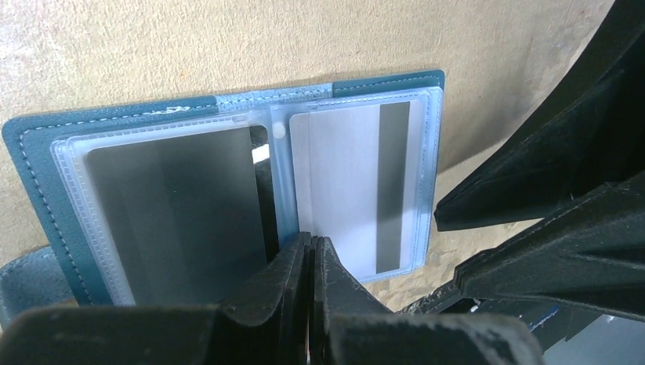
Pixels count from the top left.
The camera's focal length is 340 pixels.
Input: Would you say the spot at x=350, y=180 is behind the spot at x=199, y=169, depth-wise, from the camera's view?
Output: yes
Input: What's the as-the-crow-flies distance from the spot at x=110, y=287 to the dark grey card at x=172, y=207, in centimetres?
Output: 3
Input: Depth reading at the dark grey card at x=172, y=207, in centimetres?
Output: 12
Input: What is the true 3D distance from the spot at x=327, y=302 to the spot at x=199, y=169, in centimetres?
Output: 7
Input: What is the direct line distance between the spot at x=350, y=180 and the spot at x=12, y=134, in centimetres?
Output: 11
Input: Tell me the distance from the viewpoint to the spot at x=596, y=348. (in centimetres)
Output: 38
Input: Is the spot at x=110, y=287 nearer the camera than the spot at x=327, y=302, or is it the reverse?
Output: spot at x=327, y=302
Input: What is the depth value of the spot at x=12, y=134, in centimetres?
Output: 10
